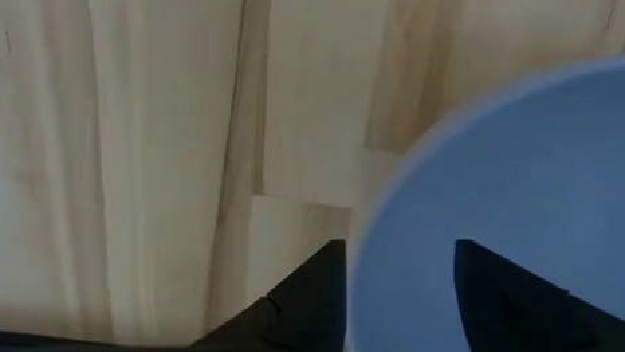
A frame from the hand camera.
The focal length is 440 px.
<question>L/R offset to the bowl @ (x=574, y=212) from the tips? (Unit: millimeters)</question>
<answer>right: 78</answer>
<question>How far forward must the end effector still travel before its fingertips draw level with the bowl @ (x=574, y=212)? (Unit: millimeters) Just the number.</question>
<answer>69</answer>
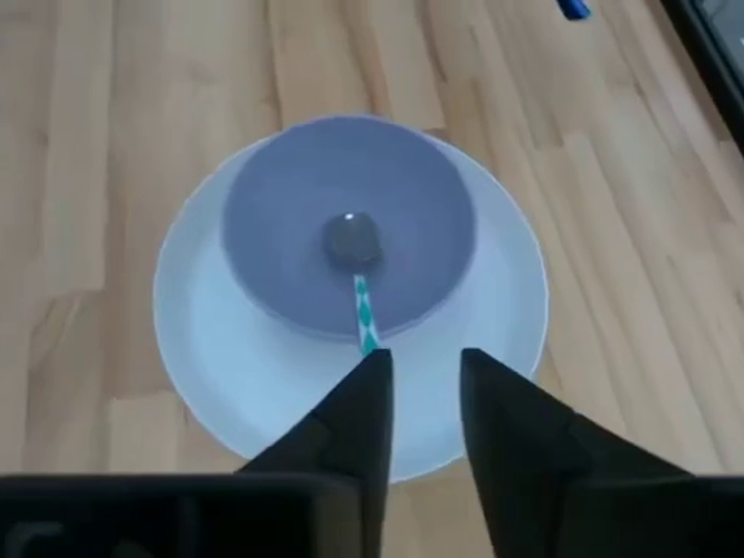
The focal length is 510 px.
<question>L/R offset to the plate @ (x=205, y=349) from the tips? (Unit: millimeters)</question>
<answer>left: 131</answer>
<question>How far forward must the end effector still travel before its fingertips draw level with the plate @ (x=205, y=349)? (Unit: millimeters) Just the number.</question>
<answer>198</answer>
